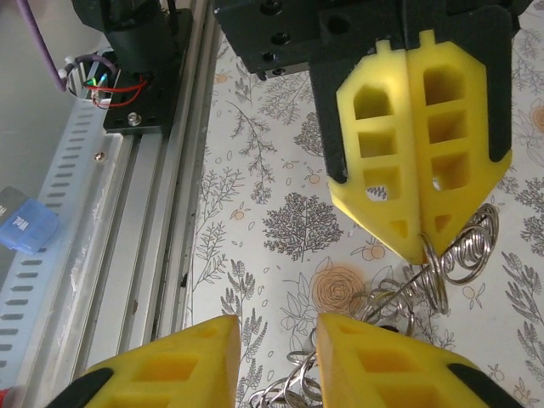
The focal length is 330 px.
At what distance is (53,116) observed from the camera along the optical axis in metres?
0.361

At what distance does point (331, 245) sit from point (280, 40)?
180 mm

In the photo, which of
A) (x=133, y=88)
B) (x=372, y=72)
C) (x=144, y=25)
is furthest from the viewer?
(x=133, y=88)

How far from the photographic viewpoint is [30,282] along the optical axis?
268mm

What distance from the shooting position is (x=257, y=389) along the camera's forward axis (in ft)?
0.708

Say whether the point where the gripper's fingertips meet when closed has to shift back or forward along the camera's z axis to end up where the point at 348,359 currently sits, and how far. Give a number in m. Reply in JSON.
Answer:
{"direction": "back", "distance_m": 0.027}

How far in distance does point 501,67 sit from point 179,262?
24.4cm

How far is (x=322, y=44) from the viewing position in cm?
9.3

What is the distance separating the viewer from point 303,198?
0.922 ft

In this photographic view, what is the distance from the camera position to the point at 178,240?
27.9cm

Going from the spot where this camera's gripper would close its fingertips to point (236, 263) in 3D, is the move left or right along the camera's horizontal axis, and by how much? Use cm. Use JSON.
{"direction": "left", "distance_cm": 3.1}

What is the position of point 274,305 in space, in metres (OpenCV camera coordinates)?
(0.000, 0.074, 0.241)

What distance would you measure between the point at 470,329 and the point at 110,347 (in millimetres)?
251

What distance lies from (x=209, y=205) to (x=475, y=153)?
226 mm

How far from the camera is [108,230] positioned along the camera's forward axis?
11.22 inches

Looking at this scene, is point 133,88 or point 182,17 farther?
point 182,17

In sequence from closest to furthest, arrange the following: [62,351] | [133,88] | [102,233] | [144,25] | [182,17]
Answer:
[62,351] < [102,233] < [144,25] < [133,88] < [182,17]

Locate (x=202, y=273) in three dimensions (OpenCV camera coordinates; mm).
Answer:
(-56, 54, 258)

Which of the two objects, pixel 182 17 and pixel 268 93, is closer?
pixel 268 93

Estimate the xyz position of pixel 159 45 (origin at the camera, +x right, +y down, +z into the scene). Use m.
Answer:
(-0.116, -0.160, 0.332)

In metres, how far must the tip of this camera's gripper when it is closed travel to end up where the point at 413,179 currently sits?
0.057

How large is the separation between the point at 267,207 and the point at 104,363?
0.710ft

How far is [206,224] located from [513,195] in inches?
9.84

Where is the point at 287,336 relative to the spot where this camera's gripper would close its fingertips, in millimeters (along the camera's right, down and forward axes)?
(8, 56, 136)

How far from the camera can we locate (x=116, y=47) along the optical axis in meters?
0.325

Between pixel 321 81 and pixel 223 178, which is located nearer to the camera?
pixel 321 81

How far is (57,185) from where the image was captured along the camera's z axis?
0.314 meters
